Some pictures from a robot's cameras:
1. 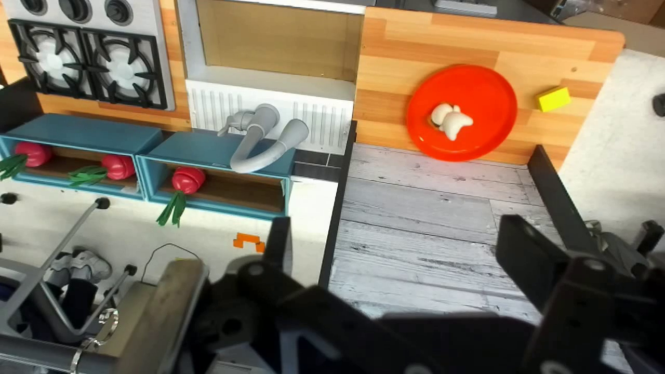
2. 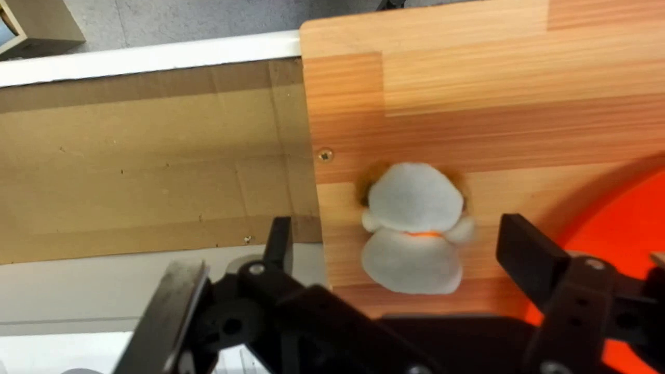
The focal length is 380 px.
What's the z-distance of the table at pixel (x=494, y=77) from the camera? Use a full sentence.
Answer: From the viewpoint of this photo, the table at pixel (x=494, y=77) is 6.7 inches away.
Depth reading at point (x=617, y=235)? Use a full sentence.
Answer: Point (x=617, y=235) sits 7.4 inches from the camera.
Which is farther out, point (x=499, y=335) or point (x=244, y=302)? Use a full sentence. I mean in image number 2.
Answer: Given point (x=499, y=335) and point (x=244, y=302), the farther one from the lens is point (x=244, y=302).
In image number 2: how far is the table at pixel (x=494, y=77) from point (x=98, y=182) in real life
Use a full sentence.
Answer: The straight-line distance between point (x=98, y=182) and the table at pixel (x=494, y=77) is 11.7 inches.
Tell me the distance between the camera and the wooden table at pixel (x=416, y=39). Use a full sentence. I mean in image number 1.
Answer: Looking through the camera, the wooden table at pixel (x=416, y=39) is about 24.5 inches away.
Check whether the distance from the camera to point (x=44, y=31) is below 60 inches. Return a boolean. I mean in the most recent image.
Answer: true
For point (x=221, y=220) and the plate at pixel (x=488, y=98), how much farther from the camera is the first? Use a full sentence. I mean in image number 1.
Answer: Along the optical axis, point (x=221, y=220) is offset behind the plate at pixel (x=488, y=98) by 44.3 inches.
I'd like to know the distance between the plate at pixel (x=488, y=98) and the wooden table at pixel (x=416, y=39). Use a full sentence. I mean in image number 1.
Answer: The vector from the plate at pixel (x=488, y=98) to the wooden table at pixel (x=416, y=39) has a length of 6.2 inches.
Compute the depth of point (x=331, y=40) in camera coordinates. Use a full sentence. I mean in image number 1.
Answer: The camera is separated from point (x=331, y=40) by 29.1 inches.
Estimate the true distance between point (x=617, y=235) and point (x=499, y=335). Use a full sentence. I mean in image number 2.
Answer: In the real scene, point (x=617, y=235) and point (x=499, y=335) are separated by 5.6 inches, point to point.
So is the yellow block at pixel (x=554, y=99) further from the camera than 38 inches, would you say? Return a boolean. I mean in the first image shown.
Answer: false
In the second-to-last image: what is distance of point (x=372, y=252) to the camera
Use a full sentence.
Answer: The distance between the lens and point (x=372, y=252) is 20.3 inches.
